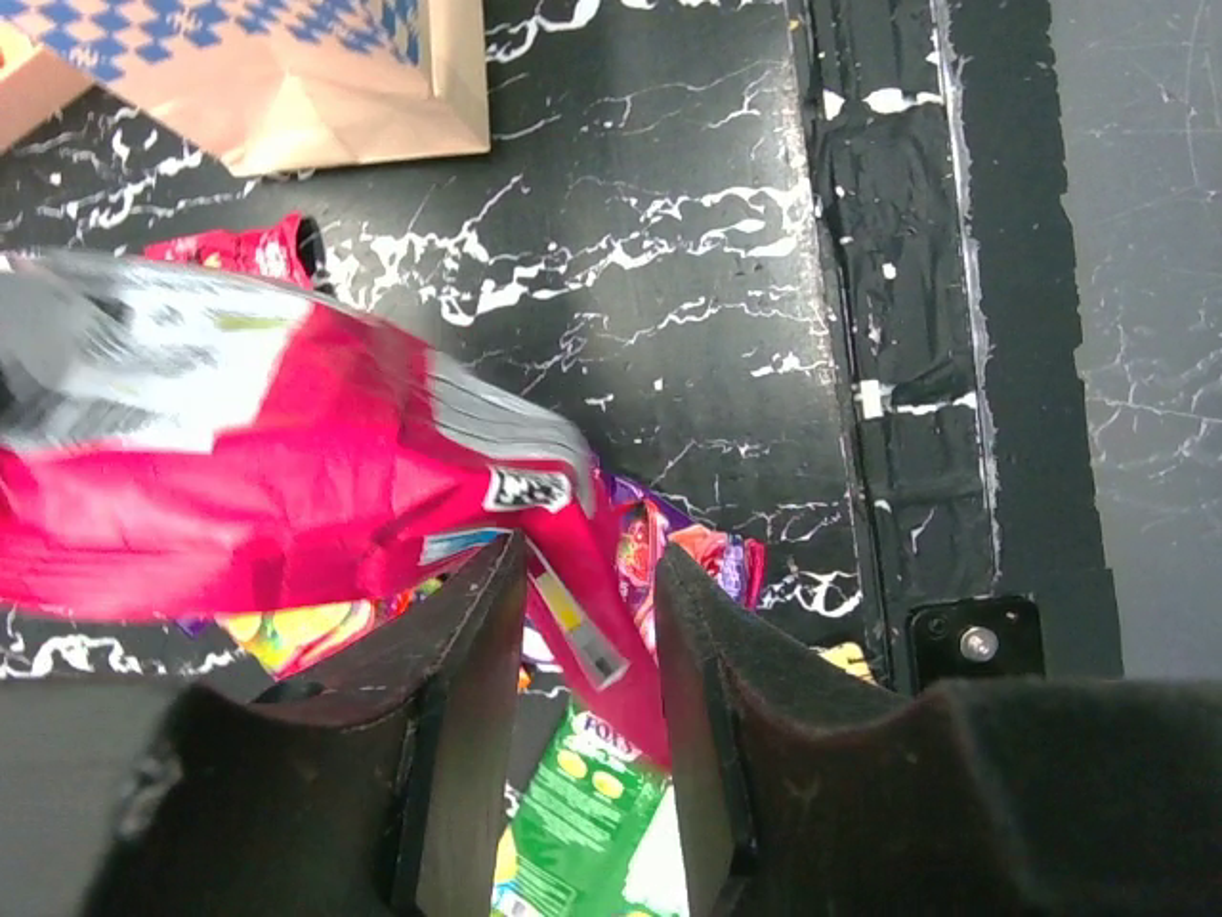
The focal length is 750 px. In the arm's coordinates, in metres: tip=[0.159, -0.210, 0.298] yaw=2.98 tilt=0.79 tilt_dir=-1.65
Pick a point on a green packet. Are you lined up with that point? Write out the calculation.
Green packet: at (587, 849)
Where the gripper would land if it went straight down: (637, 453)
Offset right in the picture ≈ -0.028 m
Offset up in the picture ≈ -0.232 m
Picture right, in the arm's axes = (cos(yaw), sin(yaw)) = (cos(2.98), sin(2.98)) = (-0.987, 0.161)
Picture up, in the arm's axes = (-sin(yaw), cos(yaw)) = (-0.161, -0.987)
Move = offset right × picture right + offset up × picture up = -0.028 × (-0.987, 0.161) + (-0.232) × (-0.161, -0.987) = (0.065, 0.224) m
Goal = tip + move = (0.159, -0.210) + (0.065, 0.224) = (0.224, 0.014) m
Distance to move = √(0.065² + 0.224²) = 0.233 m
Lined up (within 0.02 m)? 0.233 ≥ 0.02, so no
